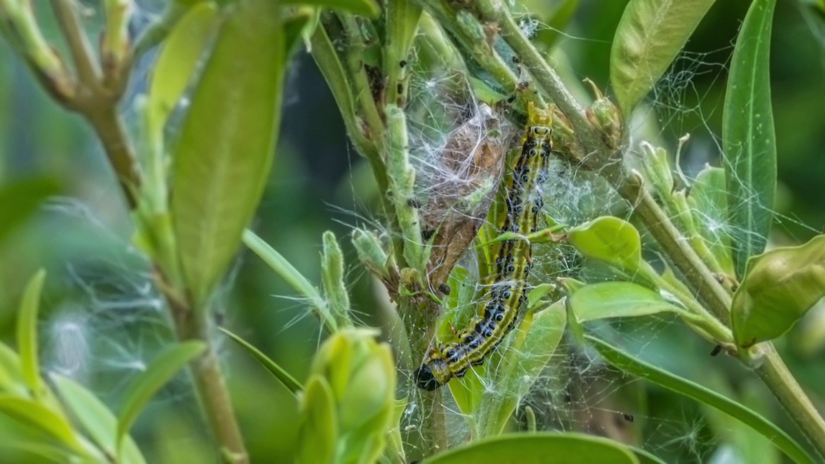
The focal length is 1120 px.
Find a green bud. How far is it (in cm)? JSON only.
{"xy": [351, 396], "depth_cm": 9.9}
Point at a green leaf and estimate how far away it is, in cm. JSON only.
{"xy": [539, 451], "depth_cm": 10.4}
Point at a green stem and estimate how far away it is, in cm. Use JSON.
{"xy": [421, 346], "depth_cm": 14.1}
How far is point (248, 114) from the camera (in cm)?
9.3
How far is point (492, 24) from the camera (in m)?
0.129
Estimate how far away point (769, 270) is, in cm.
12.9
